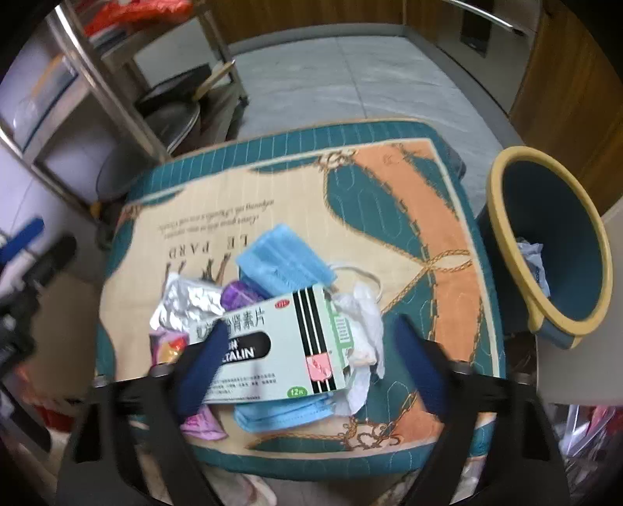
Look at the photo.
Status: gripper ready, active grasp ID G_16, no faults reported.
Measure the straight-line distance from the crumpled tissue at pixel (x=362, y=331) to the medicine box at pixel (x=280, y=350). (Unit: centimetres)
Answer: The straight-line distance between the crumpled tissue at pixel (x=362, y=331) and the medicine box at pixel (x=280, y=350) is 5.6 centimetres.
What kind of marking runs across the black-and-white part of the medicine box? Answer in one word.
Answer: Stripes
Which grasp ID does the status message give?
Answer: The active grasp ID is G_16.
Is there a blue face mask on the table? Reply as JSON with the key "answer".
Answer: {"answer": "yes"}
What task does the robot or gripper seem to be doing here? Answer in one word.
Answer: Tidying
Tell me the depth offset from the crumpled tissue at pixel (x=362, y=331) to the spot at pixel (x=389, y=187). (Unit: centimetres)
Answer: Along the optical axis, the spot at pixel (x=389, y=187) lies beyond the crumpled tissue at pixel (x=362, y=331) by 9.1 centimetres.
